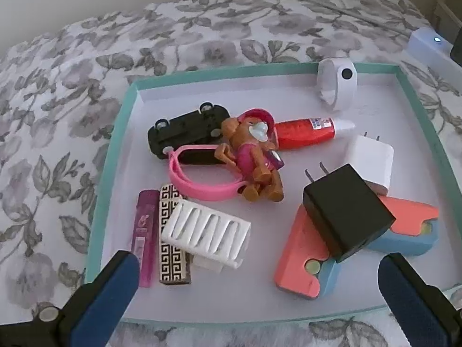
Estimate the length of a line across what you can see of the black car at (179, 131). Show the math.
Actual span ~ 7.4 cm
Endpoints: (148, 142), (229, 116)
Span in the image = sqrt((229 - 148)**2 + (142 - 116)**2) = 85 px
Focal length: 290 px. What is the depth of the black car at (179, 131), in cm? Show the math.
Distance from the camera = focal length * actual span / span in the image = 290 * 7.4 / 85 = 25.2 cm
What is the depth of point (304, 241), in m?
0.188
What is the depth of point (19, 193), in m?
0.246
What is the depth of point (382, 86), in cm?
29.0
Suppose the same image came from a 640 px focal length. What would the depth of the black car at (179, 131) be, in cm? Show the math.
Distance from the camera = focal length * actual span / span in the image = 640 * 7.4 / 85 = 55.7 cm
